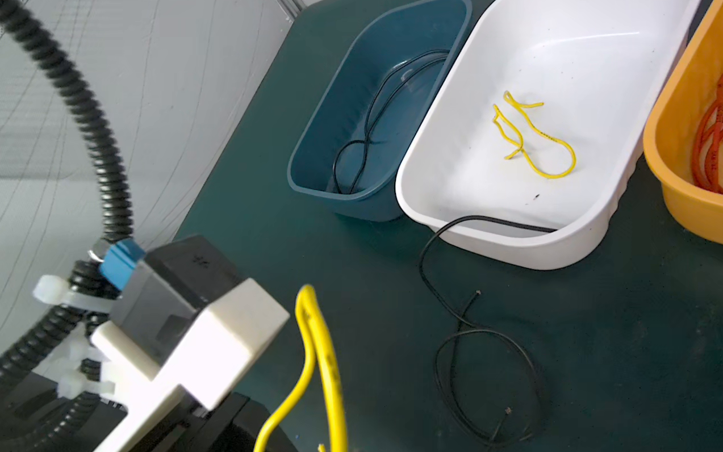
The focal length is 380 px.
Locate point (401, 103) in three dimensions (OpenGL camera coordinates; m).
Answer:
(0.049, 0.141, -0.492)

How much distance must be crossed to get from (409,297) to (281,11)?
72.5 centimetres

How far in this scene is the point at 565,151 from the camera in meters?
0.34

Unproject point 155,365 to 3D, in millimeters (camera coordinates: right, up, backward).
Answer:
(-63, -40, -112)

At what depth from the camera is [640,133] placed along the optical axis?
24.6 centimetres

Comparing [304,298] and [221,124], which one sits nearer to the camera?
[304,298]

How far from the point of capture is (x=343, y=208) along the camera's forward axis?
0.40 meters

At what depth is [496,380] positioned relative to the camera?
280 millimetres

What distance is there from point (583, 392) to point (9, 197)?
2.410ft

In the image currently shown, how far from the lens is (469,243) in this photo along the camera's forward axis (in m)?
0.31

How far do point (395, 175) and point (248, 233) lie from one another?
0.29 m

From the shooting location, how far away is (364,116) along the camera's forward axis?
51.8 cm

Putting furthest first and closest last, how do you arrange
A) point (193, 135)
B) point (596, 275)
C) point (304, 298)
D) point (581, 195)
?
point (193, 135), point (581, 195), point (596, 275), point (304, 298)

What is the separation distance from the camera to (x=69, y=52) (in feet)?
1.91

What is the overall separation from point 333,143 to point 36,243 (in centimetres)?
48.8

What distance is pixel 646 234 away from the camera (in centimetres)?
27.6

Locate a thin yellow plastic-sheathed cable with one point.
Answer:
[329,377]

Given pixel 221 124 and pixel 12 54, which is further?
pixel 221 124
